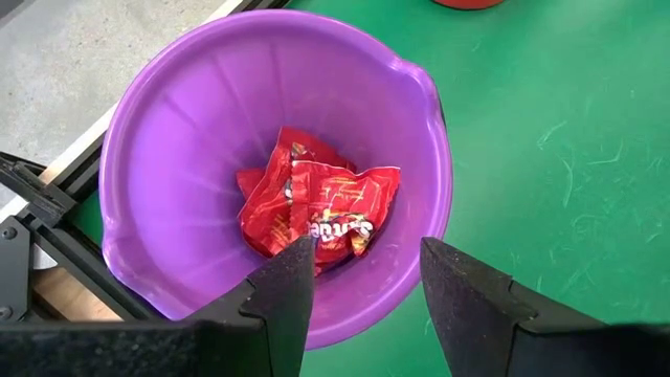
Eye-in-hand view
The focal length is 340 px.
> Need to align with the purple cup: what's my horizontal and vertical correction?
Left by 5.2 cm, up by 5.5 cm.
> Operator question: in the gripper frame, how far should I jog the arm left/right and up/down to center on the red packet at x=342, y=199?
Left by 0.7 cm, down by 2.5 cm.
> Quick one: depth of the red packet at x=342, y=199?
22.2 cm.
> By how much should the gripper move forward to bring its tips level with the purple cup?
11.9 cm.
